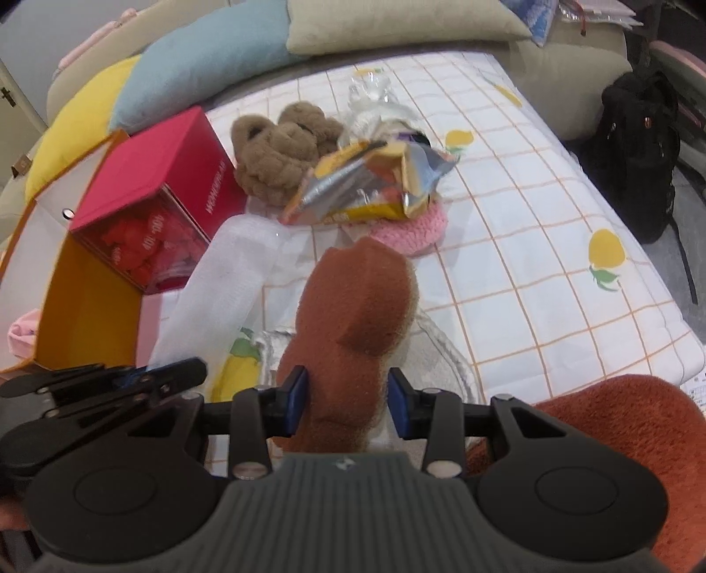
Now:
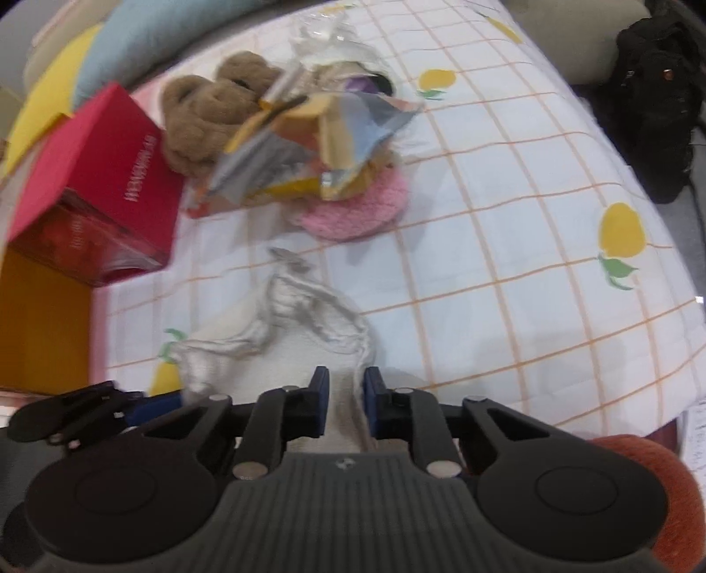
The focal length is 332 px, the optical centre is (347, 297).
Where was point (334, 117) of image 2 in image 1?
[408, 158]
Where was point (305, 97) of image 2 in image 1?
[384, 142]
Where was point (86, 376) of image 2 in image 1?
hidden
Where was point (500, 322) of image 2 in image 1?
[521, 316]
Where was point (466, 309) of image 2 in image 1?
[495, 307]
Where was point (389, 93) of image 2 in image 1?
[431, 146]
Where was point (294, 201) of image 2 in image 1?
[357, 225]
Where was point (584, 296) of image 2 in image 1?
[581, 296]
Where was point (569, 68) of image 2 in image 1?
[561, 124]
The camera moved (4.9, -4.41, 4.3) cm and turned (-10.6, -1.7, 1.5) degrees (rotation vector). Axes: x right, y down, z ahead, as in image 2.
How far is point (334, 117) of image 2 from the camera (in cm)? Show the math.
Same point in image 1: (408, 158)
Lens distortion: too large to triangulate
Depth by eye ≈ 13.4 cm
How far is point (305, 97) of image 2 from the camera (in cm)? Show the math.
Same point in image 1: (384, 142)
Lens distortion: too large to triangulate
Depth by eye ≈ 13.6 cm
